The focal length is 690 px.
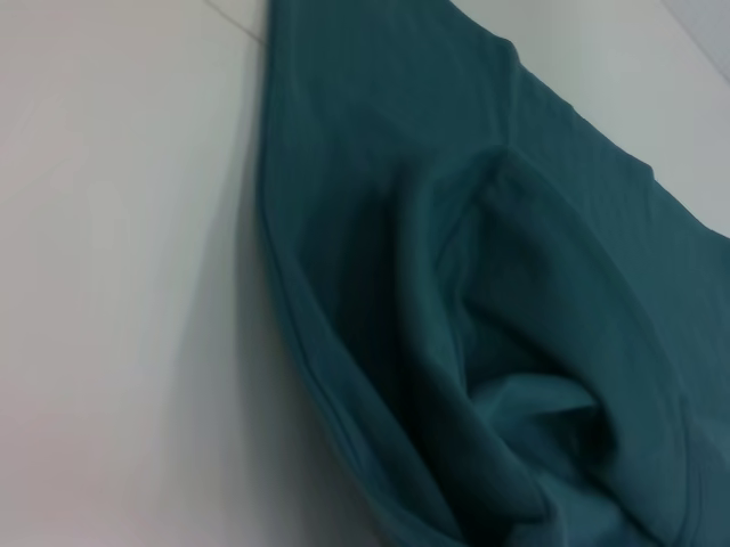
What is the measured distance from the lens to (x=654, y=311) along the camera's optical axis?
1.566 ft

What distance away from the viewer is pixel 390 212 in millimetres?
312

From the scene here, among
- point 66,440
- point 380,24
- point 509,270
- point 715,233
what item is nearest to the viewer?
point 66,440

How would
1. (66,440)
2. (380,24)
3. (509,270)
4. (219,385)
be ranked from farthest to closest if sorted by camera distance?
(380,24) > (509,270) > (219,385) > (66,440)

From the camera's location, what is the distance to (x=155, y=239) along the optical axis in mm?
224

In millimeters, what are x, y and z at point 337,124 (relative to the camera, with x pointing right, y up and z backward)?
(-9, 69, -311)

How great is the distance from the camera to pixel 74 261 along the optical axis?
0.201 metres

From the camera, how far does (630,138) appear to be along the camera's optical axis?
0.600 m

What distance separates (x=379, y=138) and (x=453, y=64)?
0.116 metres

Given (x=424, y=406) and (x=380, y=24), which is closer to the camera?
(x=424, y=406)

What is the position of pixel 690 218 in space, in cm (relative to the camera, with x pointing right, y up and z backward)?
(29.2, 5.2, -61.6)

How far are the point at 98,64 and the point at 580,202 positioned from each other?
13.09 inches

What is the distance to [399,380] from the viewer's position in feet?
0.885

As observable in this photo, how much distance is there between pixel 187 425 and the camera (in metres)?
0.205

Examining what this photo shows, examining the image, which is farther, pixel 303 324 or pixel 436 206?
pixel 436 206

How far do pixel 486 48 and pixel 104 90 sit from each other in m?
0.293

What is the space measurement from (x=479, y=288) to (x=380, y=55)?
0.455ft

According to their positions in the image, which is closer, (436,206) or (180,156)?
(180,156)

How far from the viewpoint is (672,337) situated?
0.482 metres

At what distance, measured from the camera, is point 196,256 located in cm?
23.2

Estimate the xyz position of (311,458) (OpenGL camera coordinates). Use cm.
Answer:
(-1.5, -6.0, -23.1)

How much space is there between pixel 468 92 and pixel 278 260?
0.219 metres

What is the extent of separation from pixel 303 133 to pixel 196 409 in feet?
0.434
